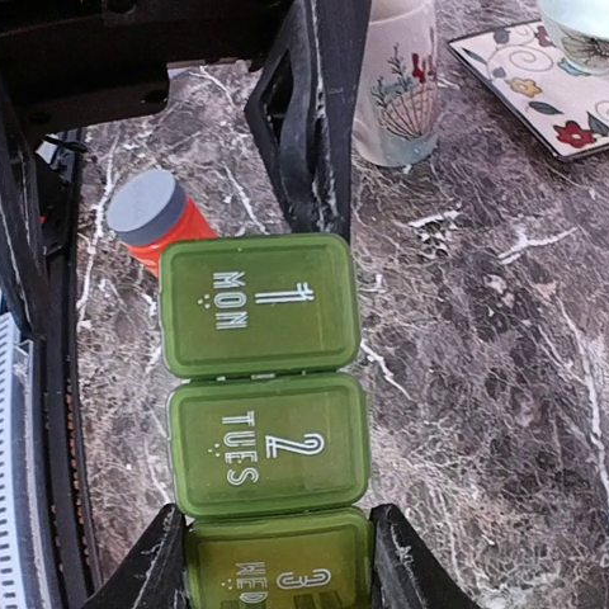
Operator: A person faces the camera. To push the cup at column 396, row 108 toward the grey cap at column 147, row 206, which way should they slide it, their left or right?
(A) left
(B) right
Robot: B
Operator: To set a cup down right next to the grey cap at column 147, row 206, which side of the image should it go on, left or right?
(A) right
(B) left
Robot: B
